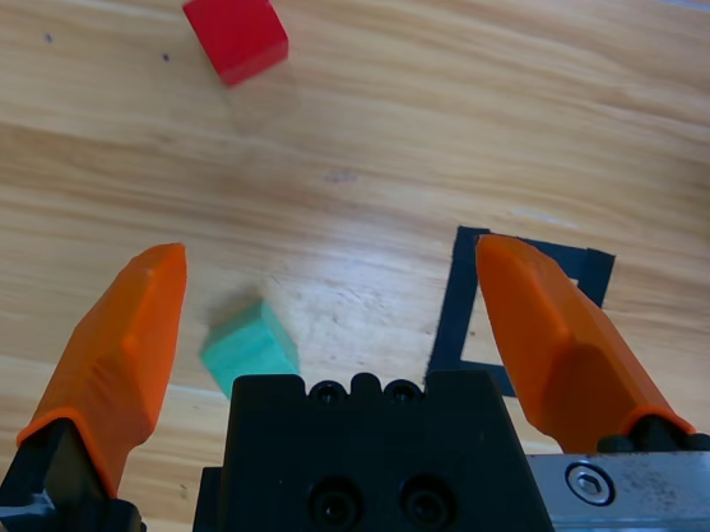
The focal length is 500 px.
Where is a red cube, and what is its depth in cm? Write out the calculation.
Location: (235, 22)
Edge pixels: (204, 46), (273, 10)
Size in the image = √((273 − 204)² + (46 − 10)²) = 78 px
True size ≈ 3.8 cm
Depth = focal length × true size / size in the image = 500 × 3.8 / 78 = 24.4 cm
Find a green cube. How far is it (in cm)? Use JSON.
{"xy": [253, 344], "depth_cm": 26.7}
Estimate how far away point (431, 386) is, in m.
0.079
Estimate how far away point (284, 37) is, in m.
0.248
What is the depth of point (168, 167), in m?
0.295
